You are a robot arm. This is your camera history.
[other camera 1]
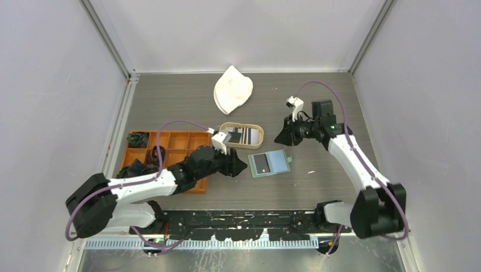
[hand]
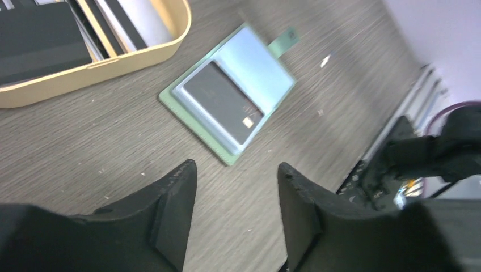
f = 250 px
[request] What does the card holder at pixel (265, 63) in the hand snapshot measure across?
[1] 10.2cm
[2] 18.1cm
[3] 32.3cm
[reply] 1
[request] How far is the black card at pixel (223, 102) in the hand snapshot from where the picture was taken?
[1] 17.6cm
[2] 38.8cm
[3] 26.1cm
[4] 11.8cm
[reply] 3
